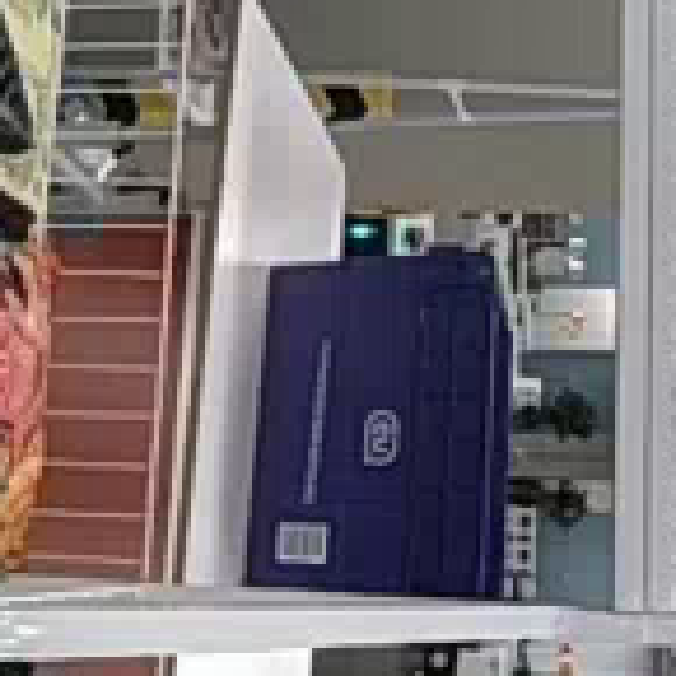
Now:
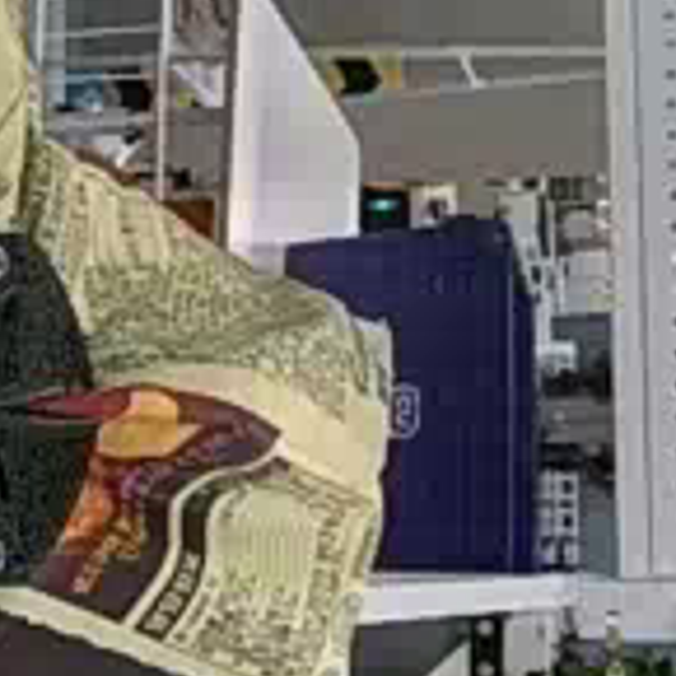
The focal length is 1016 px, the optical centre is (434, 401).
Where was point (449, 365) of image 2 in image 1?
[428, 394]
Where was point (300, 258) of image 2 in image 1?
[284, 279]
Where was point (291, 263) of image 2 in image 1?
[275, 283]
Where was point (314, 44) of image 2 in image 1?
[306, 69]
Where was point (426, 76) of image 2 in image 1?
[413, 108]
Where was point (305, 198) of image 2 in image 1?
[290, 219]
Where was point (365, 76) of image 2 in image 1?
[353, 104]
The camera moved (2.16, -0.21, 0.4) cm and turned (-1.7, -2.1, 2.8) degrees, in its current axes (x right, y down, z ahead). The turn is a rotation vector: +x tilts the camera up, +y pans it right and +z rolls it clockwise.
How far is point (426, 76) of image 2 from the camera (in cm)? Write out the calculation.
In image 1: (413, 108)
Lens distortion: small
Corrected for the turn = (413, 108) rotated by (1.7, 2.1, -2.8) degrees = (435, 76)
Parallax in x = 435 - 426 = 9 px, too small to triangulate
Estimated depth ≈ 237.6 cm
